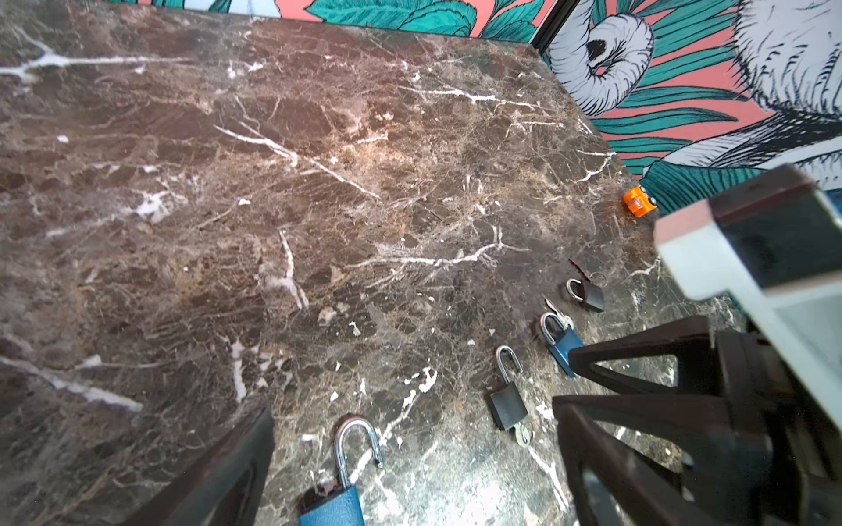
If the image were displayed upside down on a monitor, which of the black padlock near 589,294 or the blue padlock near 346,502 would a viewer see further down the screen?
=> The black padlock
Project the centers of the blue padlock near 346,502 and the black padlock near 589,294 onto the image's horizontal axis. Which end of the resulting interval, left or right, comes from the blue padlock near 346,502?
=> Left
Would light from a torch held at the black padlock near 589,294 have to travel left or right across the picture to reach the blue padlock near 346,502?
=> Left
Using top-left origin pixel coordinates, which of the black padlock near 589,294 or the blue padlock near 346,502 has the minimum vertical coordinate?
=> The black padlock
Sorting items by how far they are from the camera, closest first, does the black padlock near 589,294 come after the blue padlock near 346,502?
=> Yes
